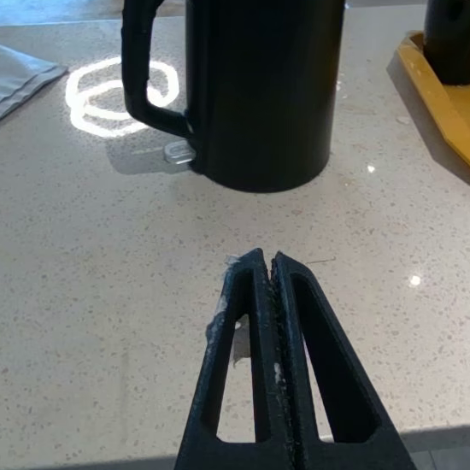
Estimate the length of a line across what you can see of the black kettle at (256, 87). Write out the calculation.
Physical size ≈ 17.2 cm
Edge pixels: (123, 87), (335, 87)
Size in pixels = 335 - 123 = 212 px
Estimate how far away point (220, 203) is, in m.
0.491
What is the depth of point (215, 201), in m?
0.494
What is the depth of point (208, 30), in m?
0.410
